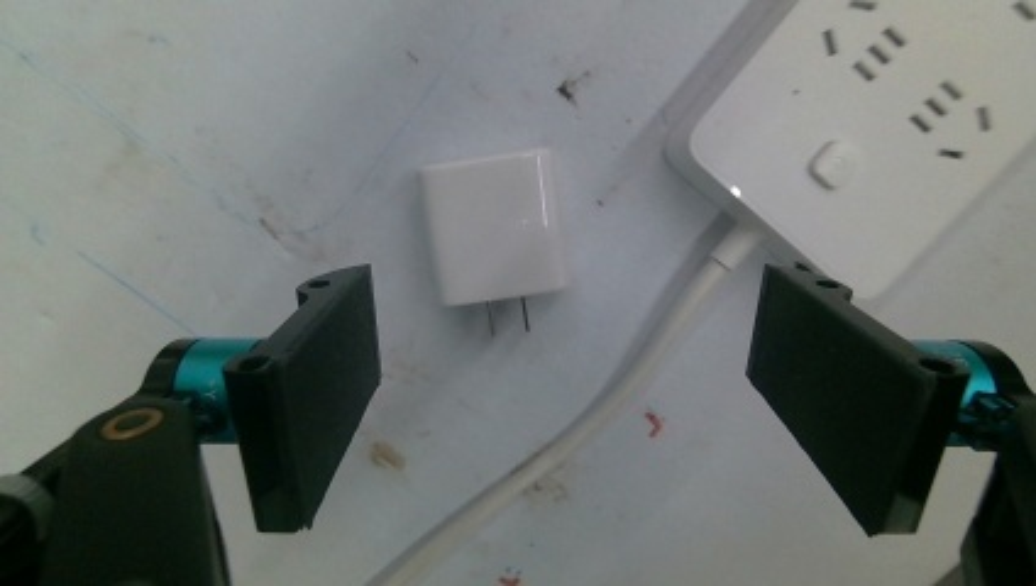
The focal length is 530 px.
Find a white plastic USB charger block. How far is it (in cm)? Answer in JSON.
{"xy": [489, 206], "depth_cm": 18.0}
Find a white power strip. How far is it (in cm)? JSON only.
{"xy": [846, 135], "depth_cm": 16.7}
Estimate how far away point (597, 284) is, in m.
0.206
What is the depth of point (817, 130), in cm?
16.7
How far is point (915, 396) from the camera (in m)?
0.069
